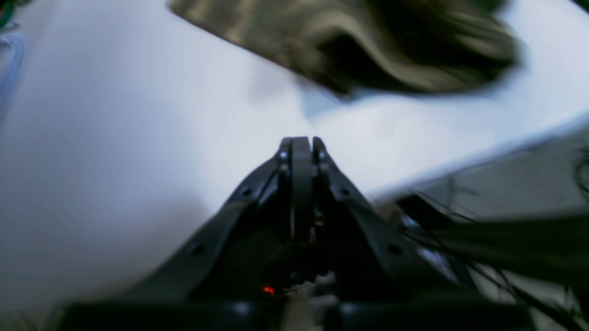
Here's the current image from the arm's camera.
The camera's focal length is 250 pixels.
The range from the camera to pixel (25, 105) is 28.6 cm.
A straight line from pixel (357, 87) to pixel (20, 202) would be 35.7 cm long.
The actual distance between pixel (162, 33) and pixel (527, 54) is close to 32.5 cm.
